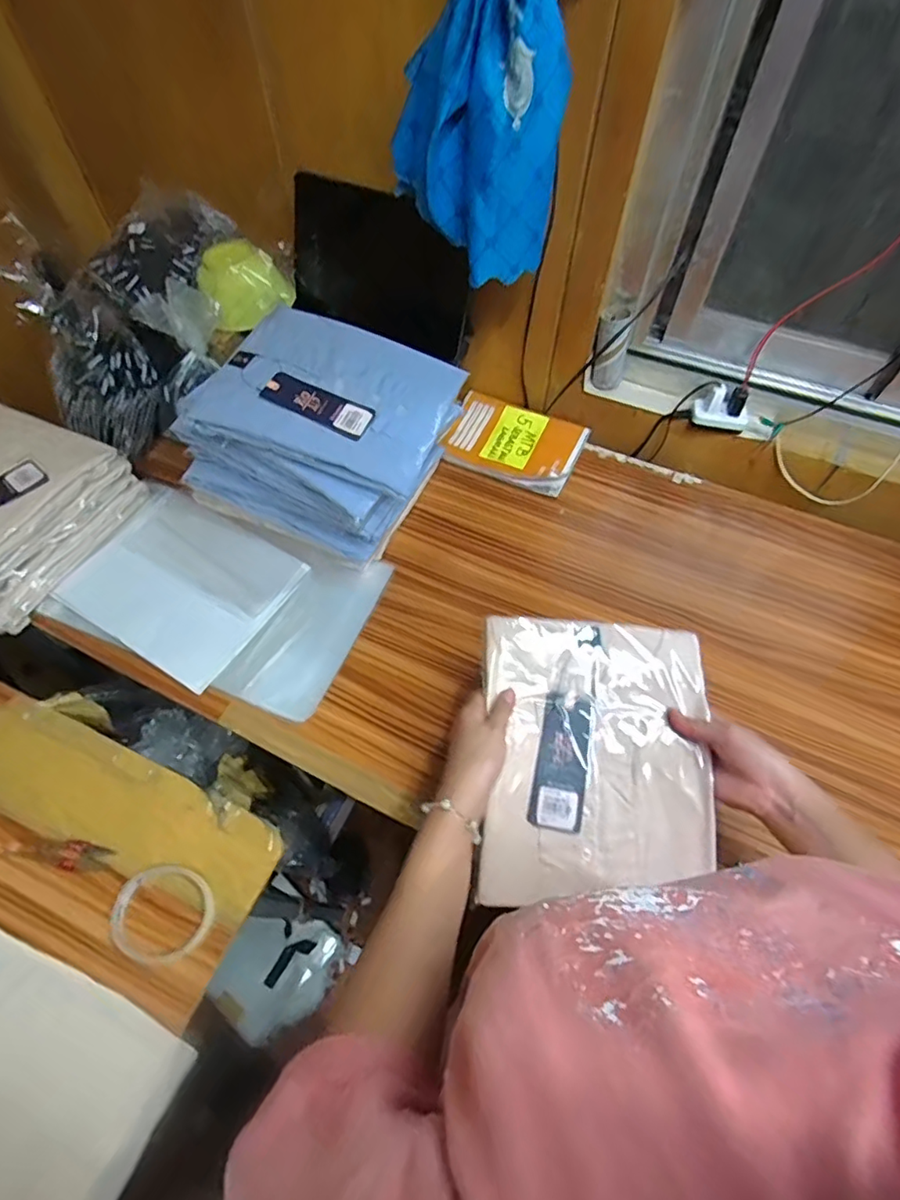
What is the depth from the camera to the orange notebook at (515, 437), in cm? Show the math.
Edges: (450, 427), (575, 466)
Physical size parallel to the image plane ≈ 19.8 cm
Size in the image = sqrt((575 - 450)^2 + (466 - 427)^2) = 131 px
Focal length ≈ 550 px
Depth = focal length * physical size / size in the image = 550 * 19.8 / 131 = 83.1 cm
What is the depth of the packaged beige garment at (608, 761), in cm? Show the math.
Edges: (587, 621), (587, 893)
Physical size parallel to the image plane ≈ 25.5 cm
Size in the image = 893 - 621 = 272 px
Depth = focal length * physical size / size in the image = 550 * 25.5 / 272 = 51.6 cm
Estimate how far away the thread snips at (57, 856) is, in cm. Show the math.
Edges: (0, 852), (113, 856)
Physical size parallel to the image plane ≈ 11.1 cm
Size in the image = sqrt((113 - 0)^2 + (856 - 852)^2) = 113 px
Depth = focal length * physical size / size in the image = 550 * 11.1 / 113 = 54.0 cm
